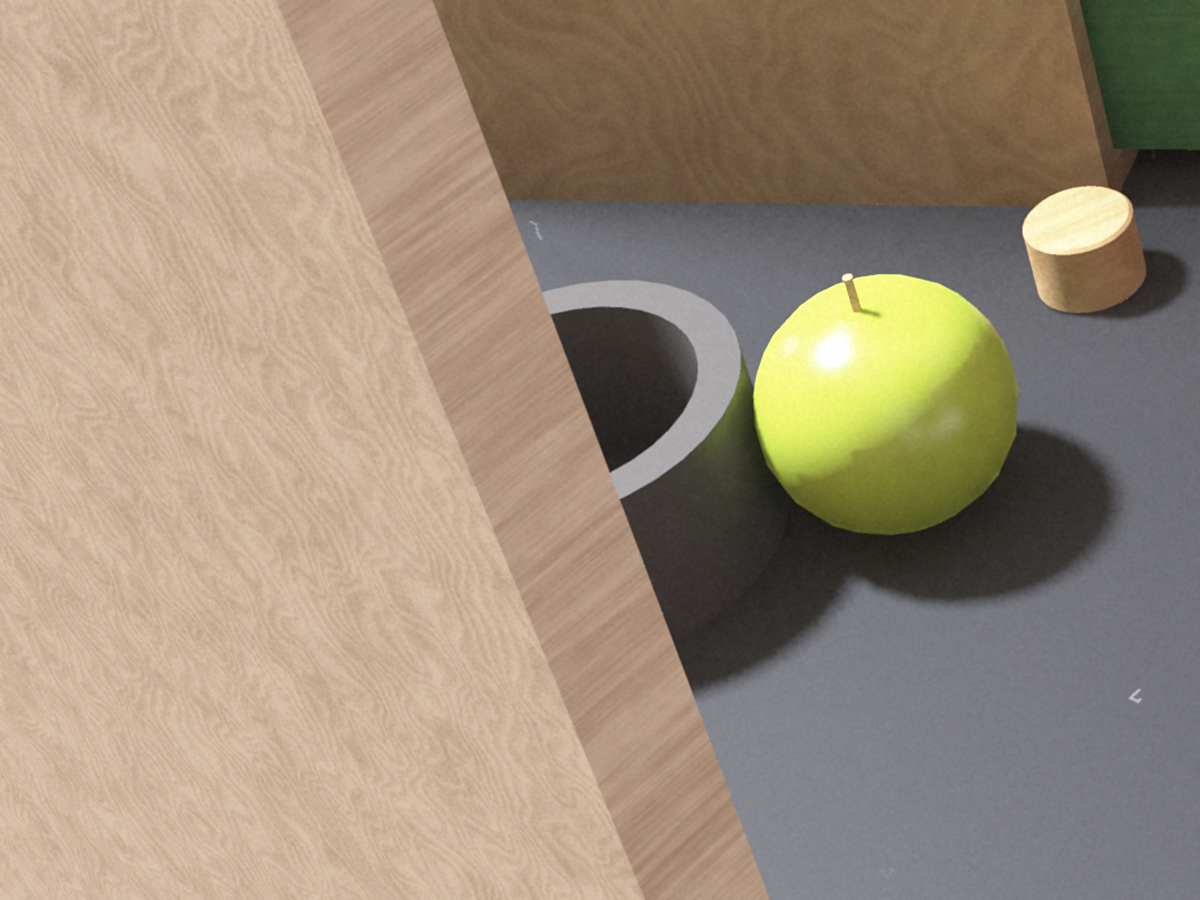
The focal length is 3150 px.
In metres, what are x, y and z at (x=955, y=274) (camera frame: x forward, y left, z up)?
(0.874, -0.099, 0.049)

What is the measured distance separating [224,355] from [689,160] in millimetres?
481

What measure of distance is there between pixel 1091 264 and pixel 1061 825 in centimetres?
18.7

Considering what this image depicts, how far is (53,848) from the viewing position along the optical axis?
0.76m

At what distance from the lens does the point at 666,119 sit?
92.2 centimetres

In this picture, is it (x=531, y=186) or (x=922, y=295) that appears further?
(x=531, y=186)

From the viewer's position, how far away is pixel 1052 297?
2.771 ft

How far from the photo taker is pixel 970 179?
0.89m

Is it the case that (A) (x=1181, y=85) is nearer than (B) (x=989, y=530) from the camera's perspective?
No

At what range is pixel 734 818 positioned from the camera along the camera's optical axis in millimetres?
476

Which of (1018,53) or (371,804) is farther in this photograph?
(1018,53)

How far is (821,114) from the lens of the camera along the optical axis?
897 mm

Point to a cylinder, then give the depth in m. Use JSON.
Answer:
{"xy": [1084, 249], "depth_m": 0.830}

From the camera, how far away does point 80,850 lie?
734mm

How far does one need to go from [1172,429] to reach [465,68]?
0.849 feet

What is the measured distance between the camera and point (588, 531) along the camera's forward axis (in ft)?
1.43

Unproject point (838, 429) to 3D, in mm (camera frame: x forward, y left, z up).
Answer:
(759, -58, 5)

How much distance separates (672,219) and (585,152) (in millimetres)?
34
